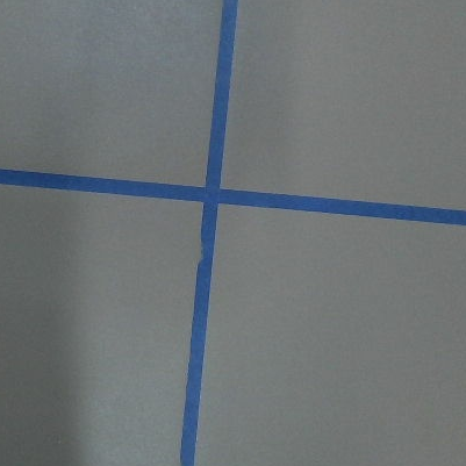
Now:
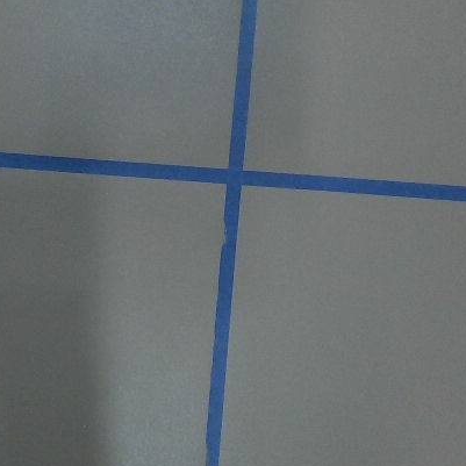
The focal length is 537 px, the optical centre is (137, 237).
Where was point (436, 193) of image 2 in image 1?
[407, 214]
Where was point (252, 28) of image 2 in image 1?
[231, 49]
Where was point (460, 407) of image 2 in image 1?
[428, 423]
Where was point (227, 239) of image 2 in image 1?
[203, 257]
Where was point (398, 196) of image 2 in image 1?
[370, 217]
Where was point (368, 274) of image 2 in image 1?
[341, 293]
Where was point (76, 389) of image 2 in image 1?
[51, 405]
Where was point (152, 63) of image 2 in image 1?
[132, 81]
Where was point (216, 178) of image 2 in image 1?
[194, 196]
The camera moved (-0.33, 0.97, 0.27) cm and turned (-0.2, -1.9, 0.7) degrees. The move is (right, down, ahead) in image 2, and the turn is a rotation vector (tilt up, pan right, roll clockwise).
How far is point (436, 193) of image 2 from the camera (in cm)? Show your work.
Same point in image 1: (407, 214)
Lens distortion: small
With the camera's turn undone = (407, 214) rotated by (0.2, 1.9, -0.7) degrees = (429, 208)
Parallax in y = 208 - 193 = 15 px
Pixels from centre = 208 - 237 = -29 px
Depth = (focal length * move down - pixels from centre * move ahead) / parallax = (537 * 0.97 - (-29) * 0.27) / 15 = (520.89 - (-7.83)) / 15 = 528.72 / 15 = 35.2 cm
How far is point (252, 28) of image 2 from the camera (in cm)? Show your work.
Same point in image 1: (231, 49)
Lens distortion: small
With the camera's turn undone = (231, 49) rotated by (0.2, 1.9, -0.7) degrees = (247, 44)
Parallax in y = 44 - 28 = 16 px
Pixels from centre = 44 - 237 = -193 px
Depth = (focal length * move down - pixels from centre * move ahead) / parallax = (537 * 0.97 - (-193) * 0.27) / 16 = (520.89 - (-52.11)) / 16 = 573 / 16 = 35.8 cm
